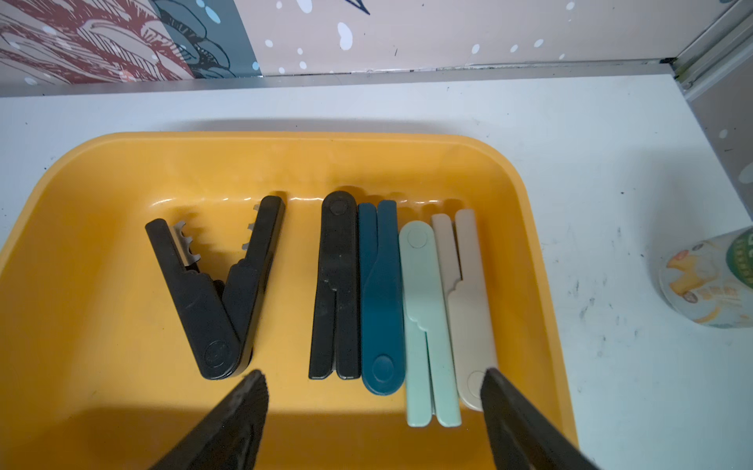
how much do we shift the wrist sideways to center the fingers on the black pruning pliers at column 218, row 309
[inches] Answer in JSON. Positive means right.
Answer: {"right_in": -4.7}
